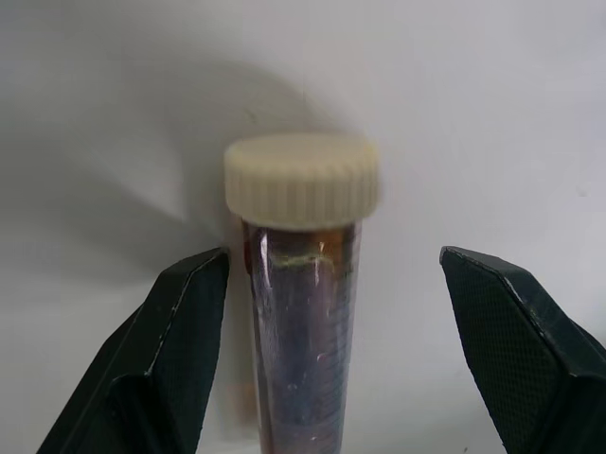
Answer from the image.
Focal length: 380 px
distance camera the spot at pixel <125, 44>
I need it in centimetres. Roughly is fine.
8 centimeters
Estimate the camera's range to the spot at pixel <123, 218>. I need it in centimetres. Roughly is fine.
9 centimeters
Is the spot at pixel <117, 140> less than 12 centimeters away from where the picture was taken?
Yes
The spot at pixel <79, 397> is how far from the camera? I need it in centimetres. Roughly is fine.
6 centimeters
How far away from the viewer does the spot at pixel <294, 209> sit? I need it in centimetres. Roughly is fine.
8 centimeters
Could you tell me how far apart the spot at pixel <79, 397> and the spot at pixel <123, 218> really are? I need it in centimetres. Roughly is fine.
5 centimeters
